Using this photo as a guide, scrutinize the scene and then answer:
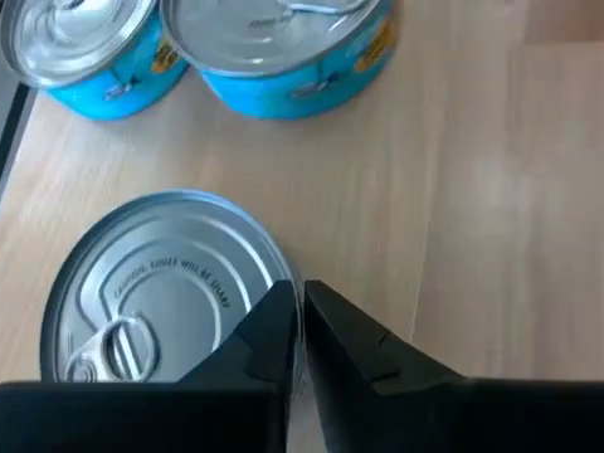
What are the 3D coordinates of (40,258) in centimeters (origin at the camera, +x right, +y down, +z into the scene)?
(-11.3, 1.4, 16.6)

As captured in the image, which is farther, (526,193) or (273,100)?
(526,193)

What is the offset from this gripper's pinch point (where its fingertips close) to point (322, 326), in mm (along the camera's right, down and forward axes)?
(4, 0, -26)

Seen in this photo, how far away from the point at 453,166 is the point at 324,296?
11.1 centimetres

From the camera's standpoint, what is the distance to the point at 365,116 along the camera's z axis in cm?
14.6

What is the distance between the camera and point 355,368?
0.215 ft

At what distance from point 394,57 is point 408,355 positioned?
0.378 feet

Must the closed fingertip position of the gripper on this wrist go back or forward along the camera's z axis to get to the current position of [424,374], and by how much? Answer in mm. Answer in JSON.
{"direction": "back", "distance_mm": 48}

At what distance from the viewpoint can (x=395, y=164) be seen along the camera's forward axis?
0.140 meters

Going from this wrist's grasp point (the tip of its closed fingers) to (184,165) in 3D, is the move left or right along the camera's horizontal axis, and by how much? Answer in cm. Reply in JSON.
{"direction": "left", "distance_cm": 4.7}

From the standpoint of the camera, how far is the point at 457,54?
0.190 m

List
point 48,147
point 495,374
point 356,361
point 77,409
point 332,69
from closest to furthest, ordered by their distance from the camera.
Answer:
point 77,409, point 356,361, point 332,69, point 495,374, point 48,147

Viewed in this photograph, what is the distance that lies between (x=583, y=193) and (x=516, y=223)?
0.026m

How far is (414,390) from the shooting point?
0.159 feet

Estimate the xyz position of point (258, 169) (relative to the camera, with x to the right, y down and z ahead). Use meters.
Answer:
(-0.016, -0.021, 0.151)

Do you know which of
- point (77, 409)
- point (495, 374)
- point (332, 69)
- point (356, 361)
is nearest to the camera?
point (77, 409)

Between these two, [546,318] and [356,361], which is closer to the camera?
[356,361]

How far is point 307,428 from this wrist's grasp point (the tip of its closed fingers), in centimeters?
4.6

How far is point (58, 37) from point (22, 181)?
70mm

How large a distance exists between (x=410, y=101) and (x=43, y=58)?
13.8 cm

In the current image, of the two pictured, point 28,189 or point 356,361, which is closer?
point 356,361

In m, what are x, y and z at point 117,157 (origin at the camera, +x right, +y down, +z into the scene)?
(-0.079, -0.029, 0.168)

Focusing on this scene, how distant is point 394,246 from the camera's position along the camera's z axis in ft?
0.441

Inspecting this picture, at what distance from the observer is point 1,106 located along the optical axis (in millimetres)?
1413

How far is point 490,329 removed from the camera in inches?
6.35

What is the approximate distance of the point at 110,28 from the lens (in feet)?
0.470

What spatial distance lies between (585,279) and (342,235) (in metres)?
0.094
